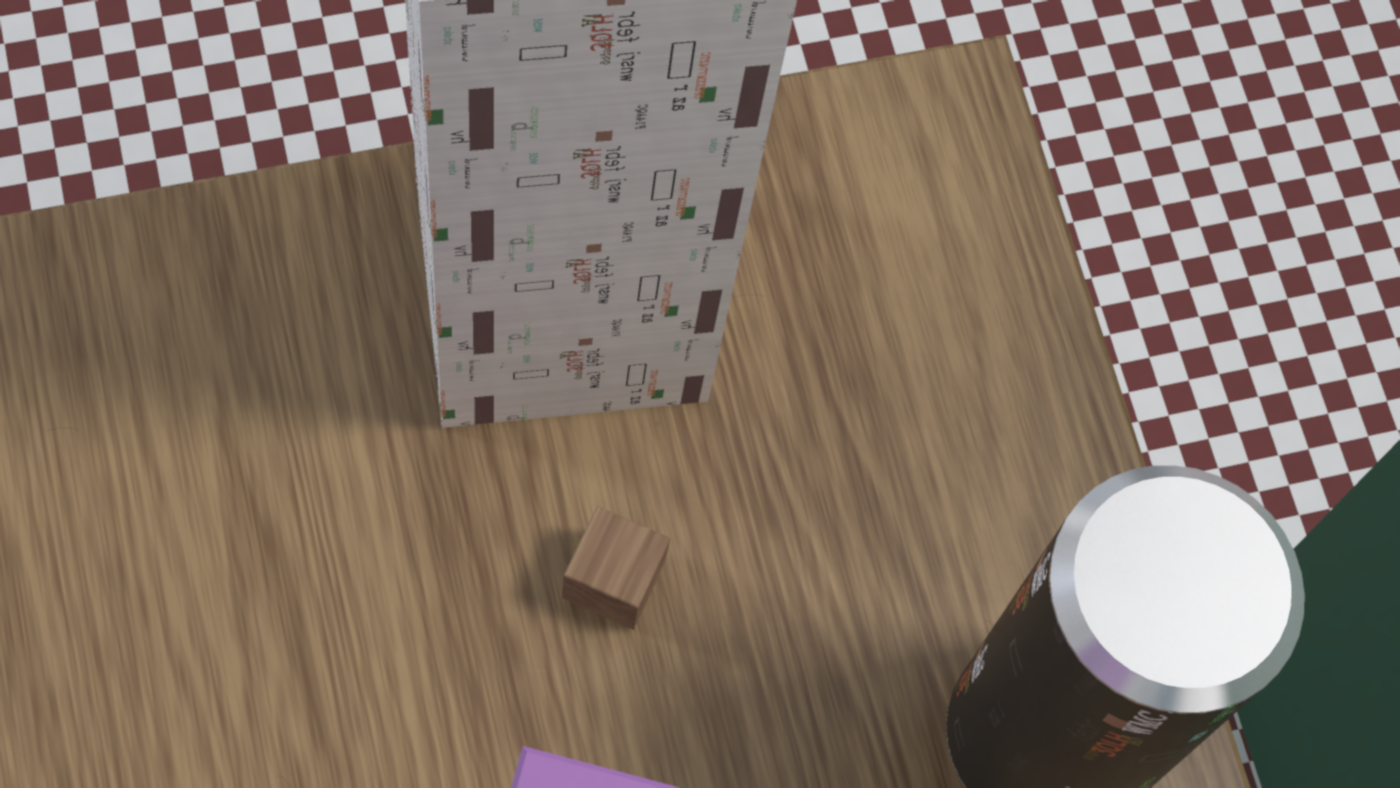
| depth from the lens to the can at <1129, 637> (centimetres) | 49.9 |
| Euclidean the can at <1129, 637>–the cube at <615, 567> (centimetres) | 15.8 |
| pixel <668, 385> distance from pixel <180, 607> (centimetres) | 13.6 |
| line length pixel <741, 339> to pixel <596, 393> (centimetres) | 4.7 |
